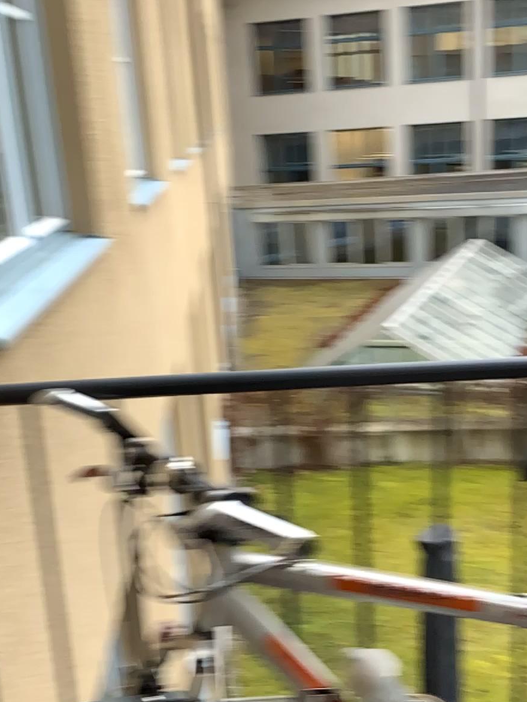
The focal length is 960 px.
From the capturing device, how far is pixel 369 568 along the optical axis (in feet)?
4.11

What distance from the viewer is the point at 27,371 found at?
2.95 metres

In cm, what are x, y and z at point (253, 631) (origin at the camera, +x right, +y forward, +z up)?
(-1, 127, -38)

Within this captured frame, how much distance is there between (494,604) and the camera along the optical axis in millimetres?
1333

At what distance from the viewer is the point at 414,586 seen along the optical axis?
1.27 meters

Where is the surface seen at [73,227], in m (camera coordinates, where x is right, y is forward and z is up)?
(-0.76, 3.86, 0.49)

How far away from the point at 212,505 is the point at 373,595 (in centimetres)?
34

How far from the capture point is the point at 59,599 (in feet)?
9.06

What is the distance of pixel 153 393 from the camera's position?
1.43 metres

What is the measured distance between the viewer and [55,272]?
3087 mm

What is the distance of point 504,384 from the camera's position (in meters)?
1.45

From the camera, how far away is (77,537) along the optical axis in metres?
3.03

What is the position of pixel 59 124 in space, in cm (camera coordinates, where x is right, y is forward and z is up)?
(-79, 380, 88)
